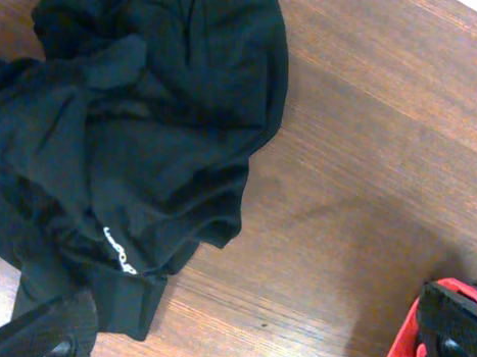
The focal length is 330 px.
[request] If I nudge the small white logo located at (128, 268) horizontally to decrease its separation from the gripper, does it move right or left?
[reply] Right
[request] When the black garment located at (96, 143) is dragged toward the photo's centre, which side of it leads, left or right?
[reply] Right
